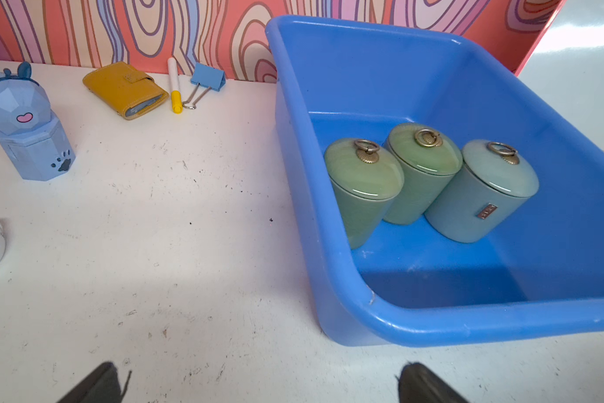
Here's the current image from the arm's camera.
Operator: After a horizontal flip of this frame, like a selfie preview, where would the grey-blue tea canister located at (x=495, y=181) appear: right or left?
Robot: left
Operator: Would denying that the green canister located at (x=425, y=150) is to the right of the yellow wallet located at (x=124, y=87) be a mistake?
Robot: yes
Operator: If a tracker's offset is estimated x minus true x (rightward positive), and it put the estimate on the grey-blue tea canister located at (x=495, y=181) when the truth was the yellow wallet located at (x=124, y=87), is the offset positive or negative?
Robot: positive
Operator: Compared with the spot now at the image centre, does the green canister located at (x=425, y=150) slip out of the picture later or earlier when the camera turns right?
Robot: later
